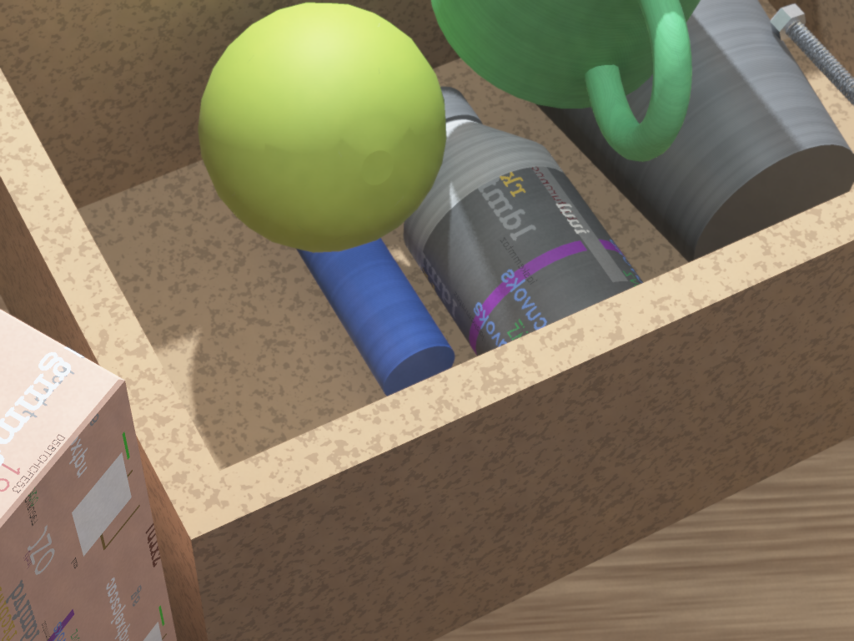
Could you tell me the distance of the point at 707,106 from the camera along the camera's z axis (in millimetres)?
579

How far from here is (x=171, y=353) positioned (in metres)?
0.61

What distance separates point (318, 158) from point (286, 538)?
0.12m

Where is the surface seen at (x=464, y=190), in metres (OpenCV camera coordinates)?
(0.011, -0.039, 0.586)

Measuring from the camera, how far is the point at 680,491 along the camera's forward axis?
0.57 metres

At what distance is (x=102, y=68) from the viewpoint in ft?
1.96

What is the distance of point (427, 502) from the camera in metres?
0.49

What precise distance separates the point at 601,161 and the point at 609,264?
0.167 feet

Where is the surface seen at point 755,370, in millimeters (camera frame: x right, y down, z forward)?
(88, 13, 528)

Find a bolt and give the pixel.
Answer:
[816,52]

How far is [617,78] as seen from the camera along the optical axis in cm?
54.9

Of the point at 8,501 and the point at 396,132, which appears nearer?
the point at 8,501

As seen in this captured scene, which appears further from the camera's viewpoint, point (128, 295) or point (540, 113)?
point (540, 113)

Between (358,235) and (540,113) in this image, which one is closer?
(358,235)

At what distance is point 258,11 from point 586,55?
0.12m

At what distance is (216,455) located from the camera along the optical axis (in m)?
0.59

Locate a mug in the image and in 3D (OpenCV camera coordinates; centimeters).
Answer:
(583, 59), at (4.3, -7.2, 54.5)

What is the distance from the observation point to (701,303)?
1.588 ft

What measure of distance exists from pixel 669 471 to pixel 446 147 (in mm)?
123
